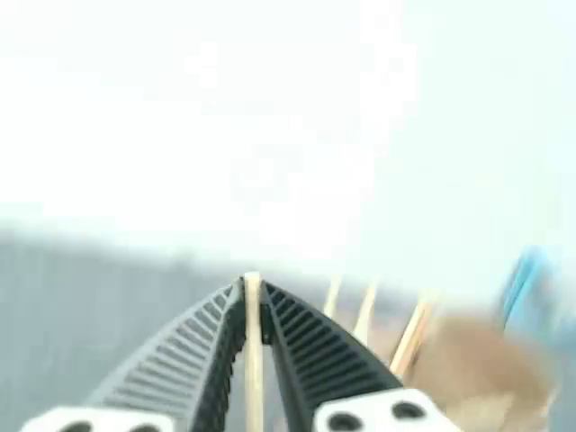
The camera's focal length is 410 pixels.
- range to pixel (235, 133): 45.8 cm
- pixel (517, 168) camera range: 52.7 cm
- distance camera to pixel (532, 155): 51.6 cm
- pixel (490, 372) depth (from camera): 49.0 cm
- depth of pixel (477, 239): 59.6 cm
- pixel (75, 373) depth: 34.1 cm
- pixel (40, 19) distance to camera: 36.2 cm
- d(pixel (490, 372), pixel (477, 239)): 18.9 cm
